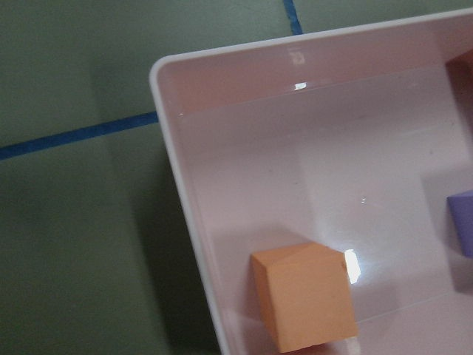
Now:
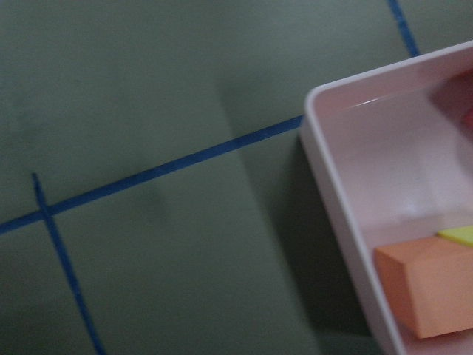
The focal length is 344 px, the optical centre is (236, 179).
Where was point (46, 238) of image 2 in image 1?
out of view
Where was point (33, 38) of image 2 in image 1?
out of view
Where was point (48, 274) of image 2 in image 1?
out of view
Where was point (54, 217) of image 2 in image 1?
out of view
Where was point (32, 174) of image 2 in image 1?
out of view
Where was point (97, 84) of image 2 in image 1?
out of view
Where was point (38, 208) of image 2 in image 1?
out of view
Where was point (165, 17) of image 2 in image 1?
out of view
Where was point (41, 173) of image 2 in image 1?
out of view
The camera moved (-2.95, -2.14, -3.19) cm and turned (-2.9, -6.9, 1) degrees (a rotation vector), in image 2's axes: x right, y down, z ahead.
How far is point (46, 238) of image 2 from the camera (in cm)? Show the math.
Match in image 1: out of view, so can't triangulate
Estimated depth ~ 33.6 cm
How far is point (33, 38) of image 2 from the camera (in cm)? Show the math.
Match in image 1: out of view, so can't triangulate
Estimated depth ~ 34.0 cm
